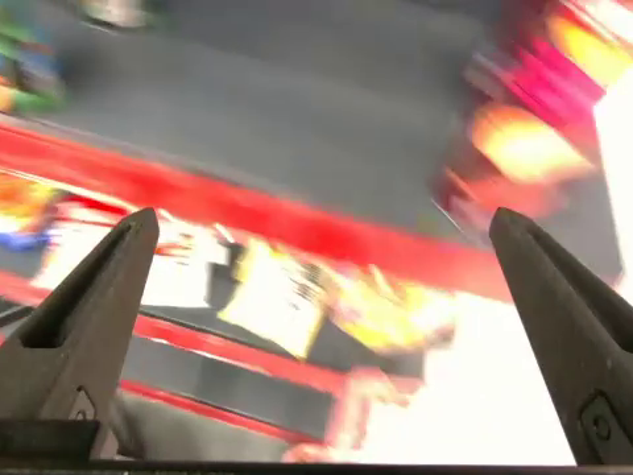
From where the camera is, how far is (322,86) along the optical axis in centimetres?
37.9

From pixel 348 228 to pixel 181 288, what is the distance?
0.427 m

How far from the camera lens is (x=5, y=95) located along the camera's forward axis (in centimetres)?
29.2

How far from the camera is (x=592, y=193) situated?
0.361m

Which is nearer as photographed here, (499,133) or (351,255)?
(499,133)

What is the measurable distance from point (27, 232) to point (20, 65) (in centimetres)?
48.0

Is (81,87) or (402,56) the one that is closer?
(81,87)

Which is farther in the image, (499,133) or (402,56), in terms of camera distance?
(402,56)

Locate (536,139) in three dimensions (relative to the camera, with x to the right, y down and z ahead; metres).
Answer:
(0.127, -0.057, 0.264)

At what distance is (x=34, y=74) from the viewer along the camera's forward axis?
0.298 meters

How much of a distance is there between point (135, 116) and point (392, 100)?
0.213 m

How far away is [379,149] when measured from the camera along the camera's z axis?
0.350 metres

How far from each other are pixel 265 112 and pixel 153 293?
424 millimetres

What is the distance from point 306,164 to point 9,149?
0.226 m

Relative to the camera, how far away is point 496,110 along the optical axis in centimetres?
27.3

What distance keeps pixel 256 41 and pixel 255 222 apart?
0.183 metres

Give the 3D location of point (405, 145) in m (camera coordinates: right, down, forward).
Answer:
(0.071, -0.073, 0.357)

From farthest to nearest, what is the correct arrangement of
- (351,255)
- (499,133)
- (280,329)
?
1. (280,329)
2. (351,255)
3. (499,133)

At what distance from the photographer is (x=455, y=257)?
1.089 feet

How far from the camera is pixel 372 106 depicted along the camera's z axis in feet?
1.231

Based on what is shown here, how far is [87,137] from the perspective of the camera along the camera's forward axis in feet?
1.025

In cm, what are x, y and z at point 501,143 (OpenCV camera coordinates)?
(11.4, -5.8, 27.9)

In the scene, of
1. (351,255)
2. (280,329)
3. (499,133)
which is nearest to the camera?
(499,133)
